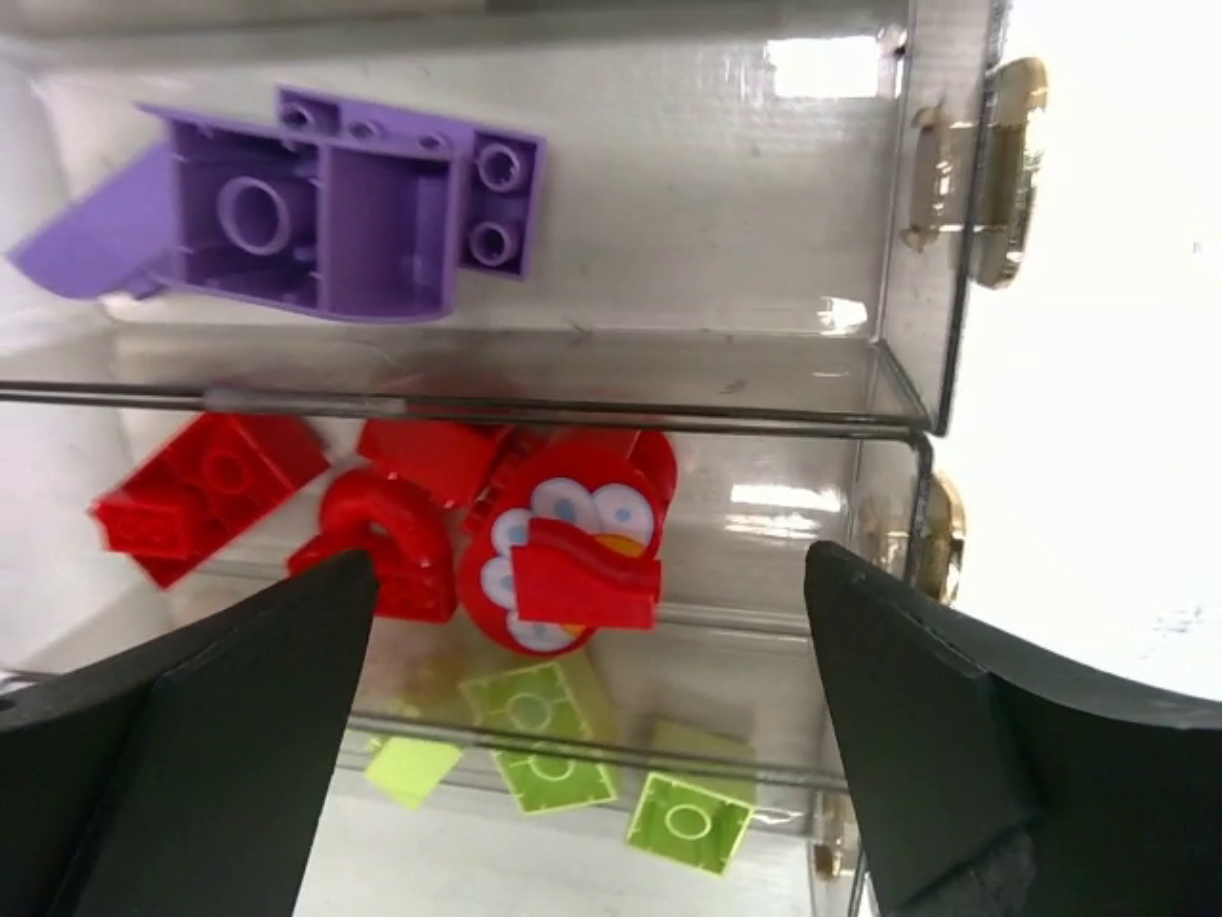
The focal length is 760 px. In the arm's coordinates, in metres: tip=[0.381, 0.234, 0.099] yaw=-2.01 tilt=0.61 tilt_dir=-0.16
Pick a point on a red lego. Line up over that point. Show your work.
Red lego: at (231, 467)
Going straight down, the gripper lands at: (618, 508)
Offset right in the image ≈ -0.113 m
Offset up in the image ≈ 0.001 m
Image right, in the arm's axes = (cos(yaw), sin(yaw)) = (cos(-2.01), sin(-2.01)) = (-0.425, -0.905)
Image up, in the arm's axes = (-sin(yaw), cos(yaw)) = (0.905, -0.425)
Move = offset right · image right + offset up · image up = -0.113 · (-0.425, -0.905) + 0.001 · (0.905, -0.425) = (0.049, 0.102) m
Goal = tip + move = (0.381, 0.234) + (0.049, 0.102) = (0.430, 0.336) m
Distance to move = √(0.049² + 0.102²) = 0.113 m
Lined up to begin with (within 0.02 m)? 0.113 ≥ 0.02, so no
